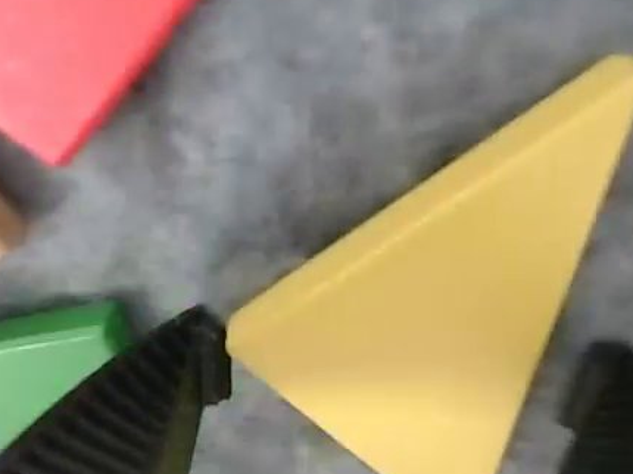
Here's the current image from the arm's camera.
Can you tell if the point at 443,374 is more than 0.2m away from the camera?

nope

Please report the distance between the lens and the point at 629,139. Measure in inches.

Estimated at 3.7in.

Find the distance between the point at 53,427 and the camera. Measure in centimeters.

8.8cm or so.

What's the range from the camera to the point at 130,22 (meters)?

Close to 0.076m.

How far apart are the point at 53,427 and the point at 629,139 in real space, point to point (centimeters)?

8.7cm or so.

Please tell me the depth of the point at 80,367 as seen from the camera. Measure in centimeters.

I'd estimate 11.4cm.

